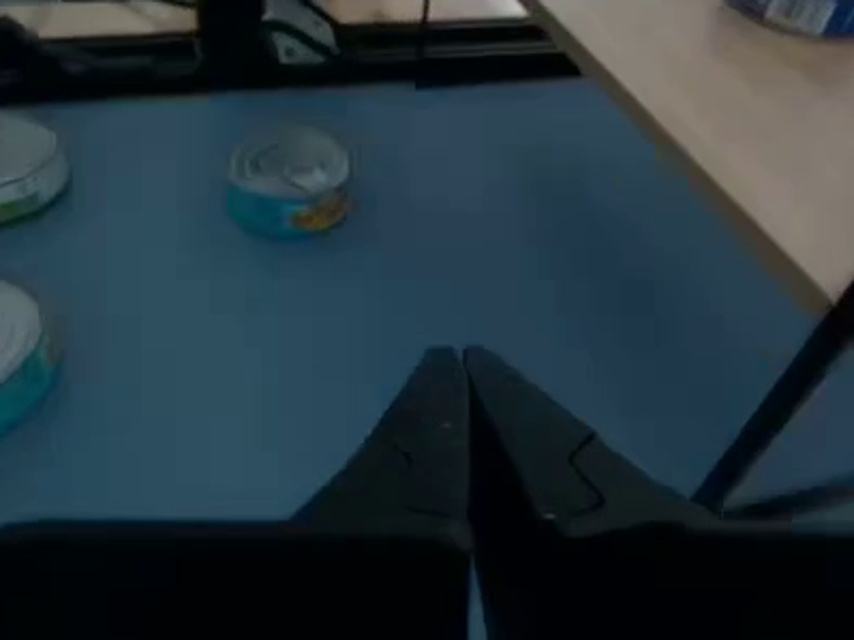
Edge to edge, the blue-labelled can near (287, 165) spans 0.07 m.
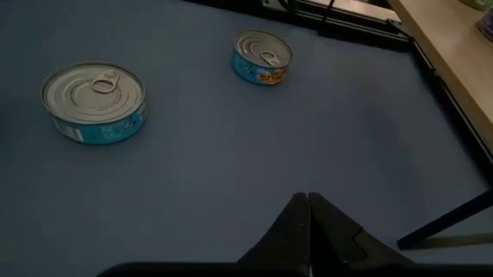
Edge to edge, the silvery pull-tab lid near (104, 83) spans 0.03 m.
